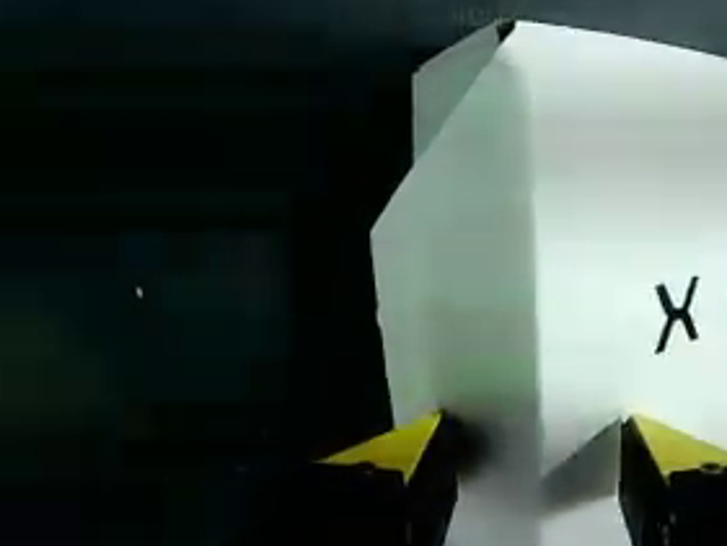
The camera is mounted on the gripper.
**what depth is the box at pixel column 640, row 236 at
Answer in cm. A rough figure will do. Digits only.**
9

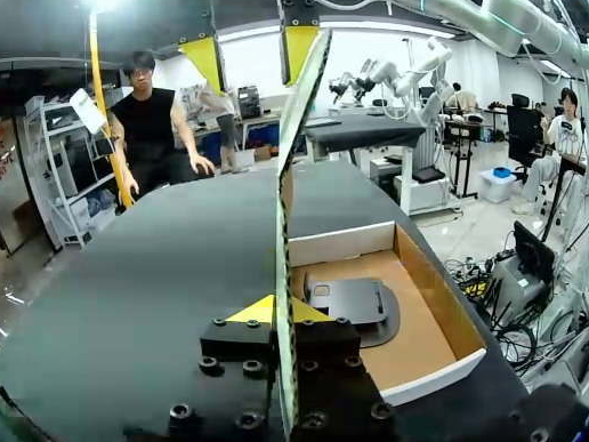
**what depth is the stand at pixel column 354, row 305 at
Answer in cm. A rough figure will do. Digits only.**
19

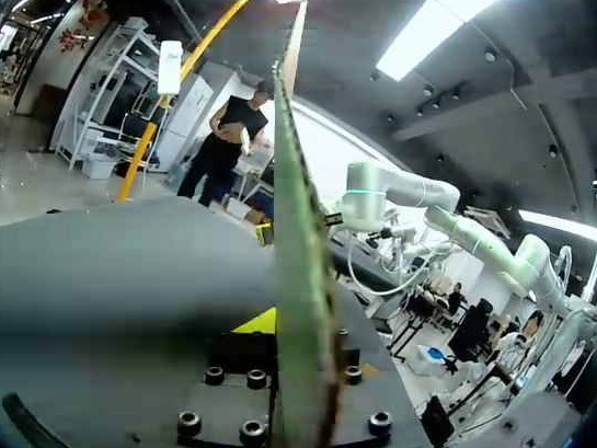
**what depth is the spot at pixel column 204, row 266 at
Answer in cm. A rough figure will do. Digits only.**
38

